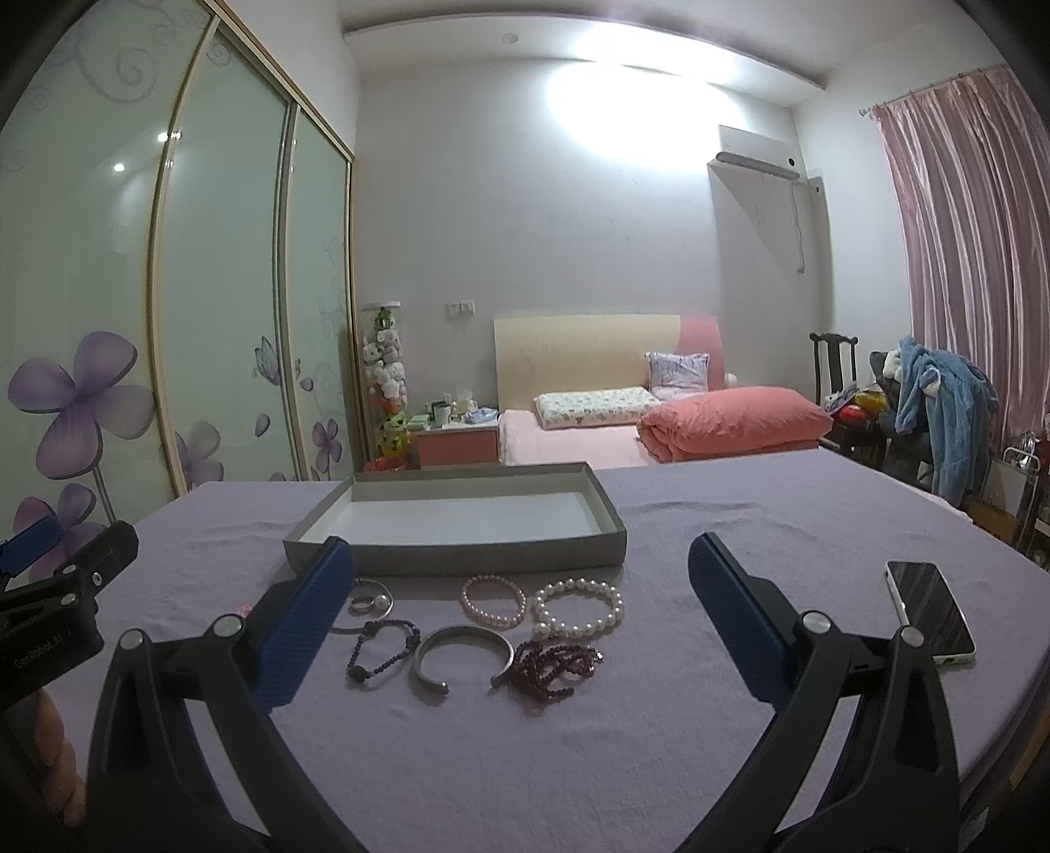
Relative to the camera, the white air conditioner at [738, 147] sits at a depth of one hundred ninety-six centimetres.
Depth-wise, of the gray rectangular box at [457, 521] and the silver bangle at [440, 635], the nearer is the silver bangle.
